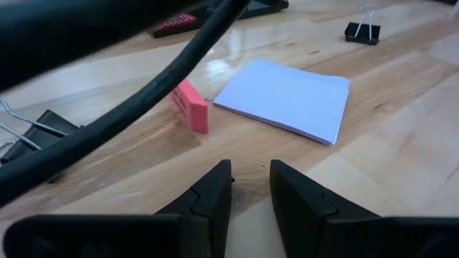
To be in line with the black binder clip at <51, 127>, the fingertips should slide 3.5in to the left.
